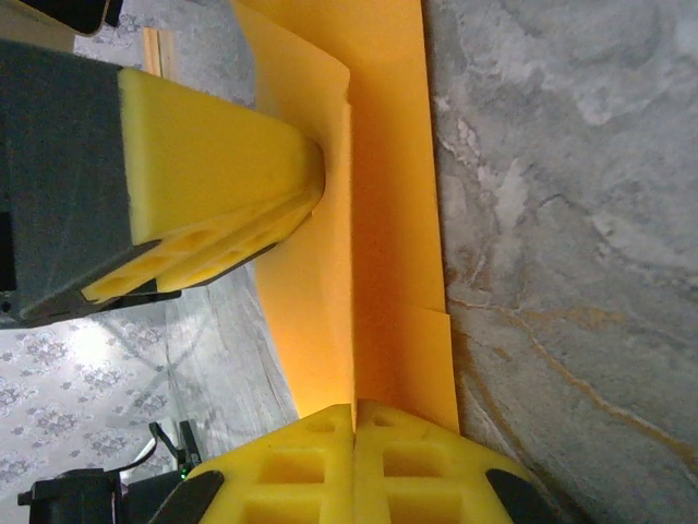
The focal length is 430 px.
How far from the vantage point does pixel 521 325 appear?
0.215ft

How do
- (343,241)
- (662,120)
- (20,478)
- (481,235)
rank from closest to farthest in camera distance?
(662,120) → (481,235) → (343,241) → (20,478)

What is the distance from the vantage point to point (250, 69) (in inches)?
6.85

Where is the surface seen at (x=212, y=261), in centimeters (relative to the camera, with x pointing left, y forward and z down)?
(4.0, 12.2, 0.0)

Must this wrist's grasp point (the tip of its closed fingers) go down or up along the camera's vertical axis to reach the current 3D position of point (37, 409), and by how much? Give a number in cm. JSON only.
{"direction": "down", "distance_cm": 18.3}

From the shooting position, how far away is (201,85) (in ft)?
0.88

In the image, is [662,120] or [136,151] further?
[136,151]

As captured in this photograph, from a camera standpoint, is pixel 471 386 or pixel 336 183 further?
pixel 336 183

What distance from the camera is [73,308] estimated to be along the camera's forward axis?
10.3 cm

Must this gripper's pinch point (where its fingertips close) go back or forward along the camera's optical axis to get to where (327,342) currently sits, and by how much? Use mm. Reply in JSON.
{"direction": "forward", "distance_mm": 27}

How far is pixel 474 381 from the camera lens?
0.08 meters

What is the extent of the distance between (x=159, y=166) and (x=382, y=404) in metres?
0.07

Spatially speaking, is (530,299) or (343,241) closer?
(530,299)

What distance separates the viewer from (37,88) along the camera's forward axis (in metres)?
0.09

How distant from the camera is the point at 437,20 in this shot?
7.6cm

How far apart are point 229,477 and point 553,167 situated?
0.06m

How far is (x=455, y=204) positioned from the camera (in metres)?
0.08

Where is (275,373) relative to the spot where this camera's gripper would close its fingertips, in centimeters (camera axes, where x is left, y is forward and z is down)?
(3.3, 8.7, 1.2)

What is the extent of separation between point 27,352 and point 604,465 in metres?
0.75

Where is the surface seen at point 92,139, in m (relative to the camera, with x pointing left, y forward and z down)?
(0.052, 0.084, -0.025)

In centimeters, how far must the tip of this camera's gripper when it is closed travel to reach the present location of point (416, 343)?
2.4

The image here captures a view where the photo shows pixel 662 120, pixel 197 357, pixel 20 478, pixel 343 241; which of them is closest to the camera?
pixel 662 120

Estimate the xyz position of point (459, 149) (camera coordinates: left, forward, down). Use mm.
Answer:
(-19, 74, -20)

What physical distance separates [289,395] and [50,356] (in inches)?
24.59

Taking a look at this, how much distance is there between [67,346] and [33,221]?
0.66 m

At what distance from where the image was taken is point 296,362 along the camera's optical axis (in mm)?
143
